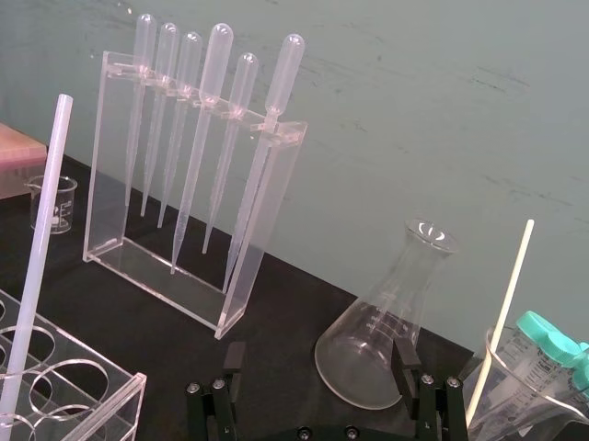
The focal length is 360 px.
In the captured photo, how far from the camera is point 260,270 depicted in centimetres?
41.9

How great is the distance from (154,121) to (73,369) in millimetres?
190

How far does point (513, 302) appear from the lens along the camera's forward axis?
2.063ft

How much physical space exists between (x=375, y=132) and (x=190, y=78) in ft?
1.37

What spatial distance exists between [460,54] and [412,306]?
0.45m

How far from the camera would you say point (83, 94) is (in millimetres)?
804

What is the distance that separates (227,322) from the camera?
0.31 m

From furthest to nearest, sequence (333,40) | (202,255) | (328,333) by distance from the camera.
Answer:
(333,40)
(202,255)
(328,333)

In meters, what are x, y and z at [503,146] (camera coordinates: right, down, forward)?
(0.319, -0.124, 0.558)

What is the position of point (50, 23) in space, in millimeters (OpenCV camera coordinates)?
(-530, -436, 769)

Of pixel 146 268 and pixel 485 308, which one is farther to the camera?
pixel 485 308

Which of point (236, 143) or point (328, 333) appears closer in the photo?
point (328, 333)

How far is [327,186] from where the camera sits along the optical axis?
26.81 inches

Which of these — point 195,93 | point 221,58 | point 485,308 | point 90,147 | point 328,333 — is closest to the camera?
point 221,58

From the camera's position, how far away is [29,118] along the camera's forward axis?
88.3 centimetres

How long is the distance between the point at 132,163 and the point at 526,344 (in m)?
0.34

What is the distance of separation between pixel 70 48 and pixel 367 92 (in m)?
0.65

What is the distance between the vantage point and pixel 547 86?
0.52 m

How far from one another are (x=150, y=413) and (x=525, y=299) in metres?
0.62

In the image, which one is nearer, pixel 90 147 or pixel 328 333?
pixel 328 333

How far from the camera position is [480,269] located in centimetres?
63.0

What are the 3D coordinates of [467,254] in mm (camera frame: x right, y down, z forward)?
(294, 48, 629)

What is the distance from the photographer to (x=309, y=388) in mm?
295
